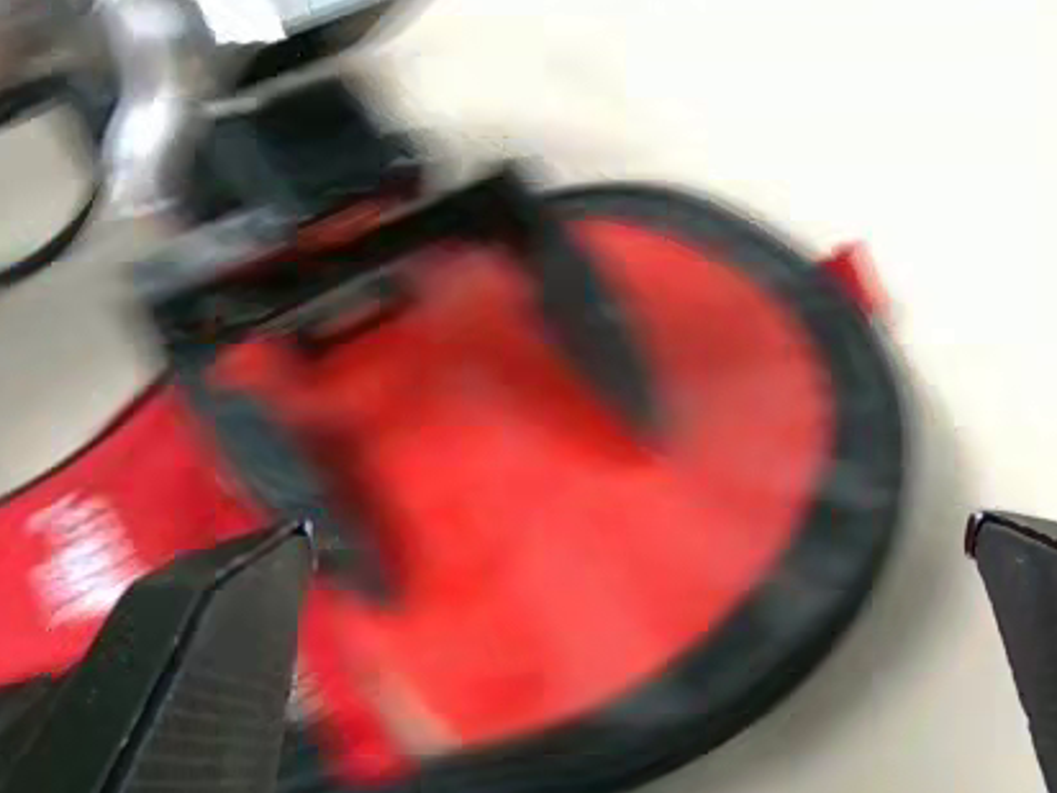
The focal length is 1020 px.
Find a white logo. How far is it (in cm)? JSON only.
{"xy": [91, 568], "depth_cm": 22.8}
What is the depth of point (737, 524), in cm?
22.5
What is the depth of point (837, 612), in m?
0.21
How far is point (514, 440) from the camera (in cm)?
23.7
